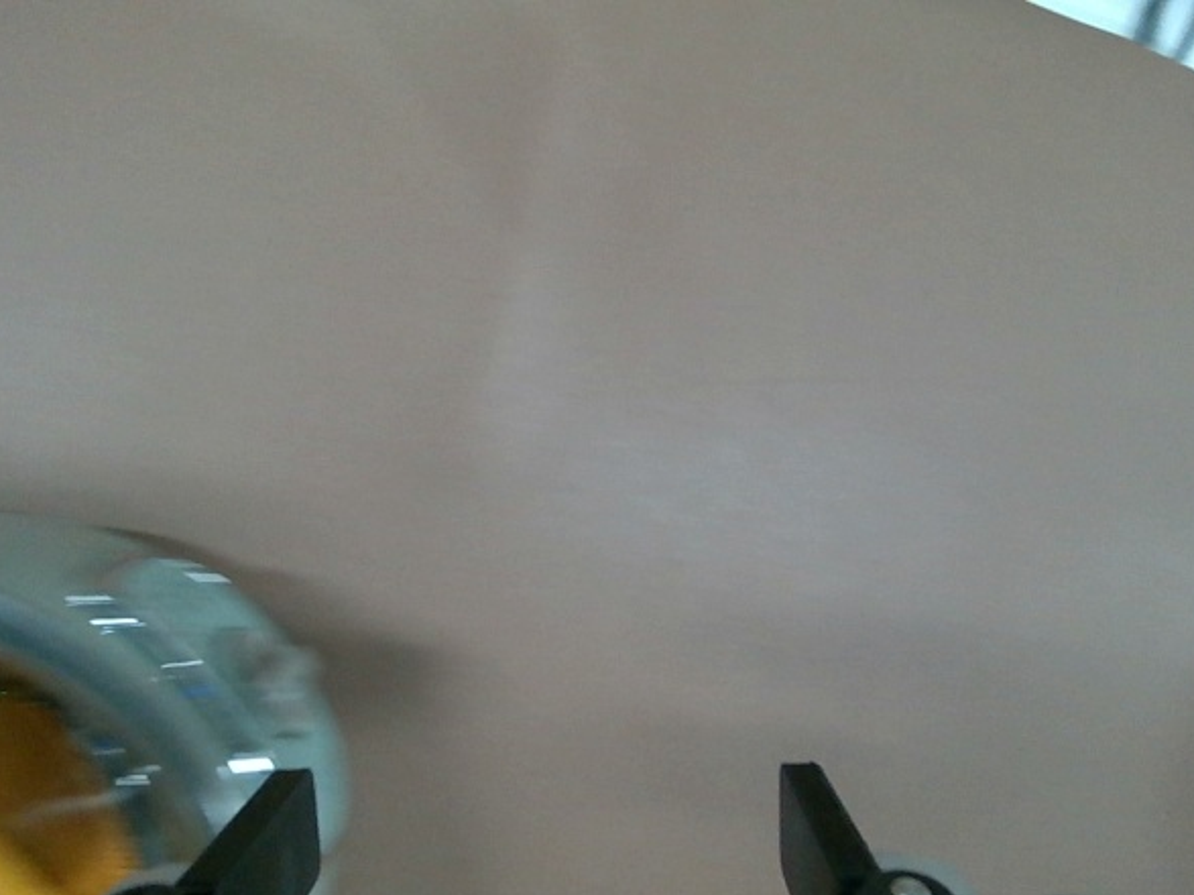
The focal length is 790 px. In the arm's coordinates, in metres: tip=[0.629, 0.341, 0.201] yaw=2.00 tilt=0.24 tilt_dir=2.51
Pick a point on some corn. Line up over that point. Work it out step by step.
Corn: at (19, 814)
Spot straight below the gripper: (486, 625)
Offset right in the image ≈ -0.139 m
Offset up in the image ≈ -0.030 m
Image right, in the arm's axes = (cos(yaw), sin(yaw)) = (cos(2.00), sin(2.00)) = (-0.416, 0.909)
Image up, in the arm's axes = (-sin(yaw), cos(yaw)) = (-0.909, -0.416)
Move = offset right × image right + offset up × image up = -0.139 × (-0.416, 0.909) + (-0.030) × (-0.909, -0.416) = (0.085, -0.114) m
New position = tip + move = (0.629, 0.341) + (0.085, -0.114) = (0.714, 0.227) m
Length of the move = √(0.085² + (-0.114)²) = 0.142 m
Lined up before moving (within 0.02 m)? 0.142 ≥ 0.02, so no
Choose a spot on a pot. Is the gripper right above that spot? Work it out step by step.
Pot: at (192, 672)
Spot straight below the gripper: (486, 625)
Offset right in the image ≈ -0.095 m
Offset up in the image ≈ 0.006 m (measured in the arm's xy plane; from this camera angle, the point appears below the landing spot)
Image right, in the arm's axes = (cos(yaw), sin(yaw)) = (cos(2.00), sin(2.00)) = (-0.416, 0.909)
Image up, in the arm's axes = (-sin(yaw), cos(yaw)) = (-0.909, -0.416)
Move = offset right × image right + offset up × image up = -0.095 × (-0.416, 0.909) + 0.006 × (-0.909, -0.416) = (0.034, -0.089) m
New position = tip + move = (0.629, 0.341) + (0.034, -0.089) = (0.663, 0.252) m
Length of the move = √(0.034² + (-0.089)²) = 0.095 m
Lined up (within 0.02 m)? 0.095 ≥ 0.02, so no
